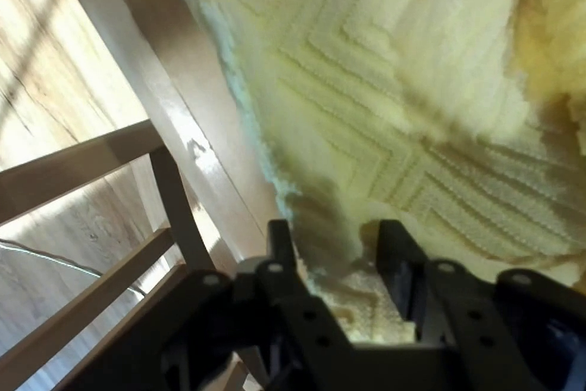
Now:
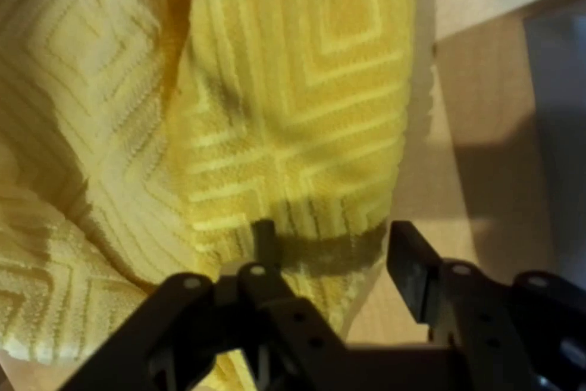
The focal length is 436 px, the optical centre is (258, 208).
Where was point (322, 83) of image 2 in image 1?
out of view
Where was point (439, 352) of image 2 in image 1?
on the gripper
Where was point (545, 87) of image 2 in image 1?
out of view
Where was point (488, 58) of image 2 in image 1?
out of view
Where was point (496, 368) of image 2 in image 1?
on the gripper
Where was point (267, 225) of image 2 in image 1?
moved
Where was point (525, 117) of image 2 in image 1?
out of view
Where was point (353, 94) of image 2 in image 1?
out of view
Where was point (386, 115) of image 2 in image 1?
out of view
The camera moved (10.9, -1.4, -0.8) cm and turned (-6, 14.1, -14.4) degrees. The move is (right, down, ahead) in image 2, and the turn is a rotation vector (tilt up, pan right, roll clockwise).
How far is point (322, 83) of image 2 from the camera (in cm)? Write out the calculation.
Same point in image 1: out of view, so can't triangulate
Depth by eye ≈ 15.0 cm
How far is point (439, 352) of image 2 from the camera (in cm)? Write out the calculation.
Same point in image 1: it moves with the camera, so can't triangulate
Depth by eye ≈ 9.6 cm
